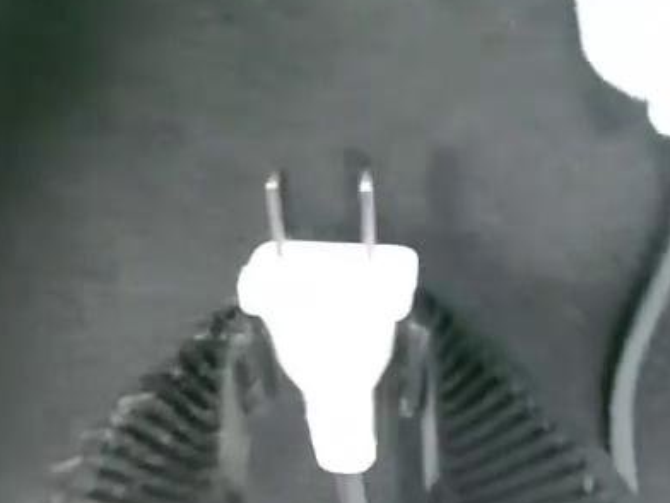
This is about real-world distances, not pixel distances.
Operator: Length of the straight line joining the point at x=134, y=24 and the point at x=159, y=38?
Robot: 0.4 centimeters
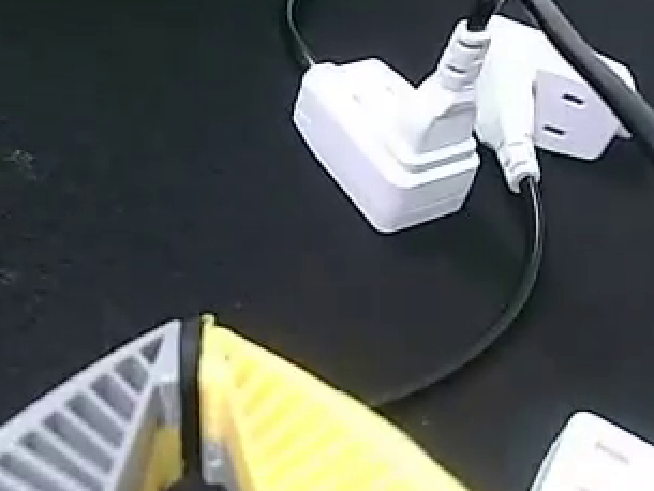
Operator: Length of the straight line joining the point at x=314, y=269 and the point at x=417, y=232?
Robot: 3.4 centimeters
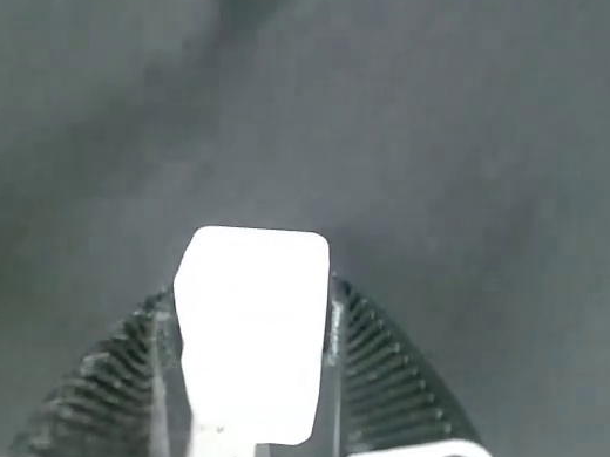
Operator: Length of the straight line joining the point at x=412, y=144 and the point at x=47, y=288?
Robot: 12.2 centimeters
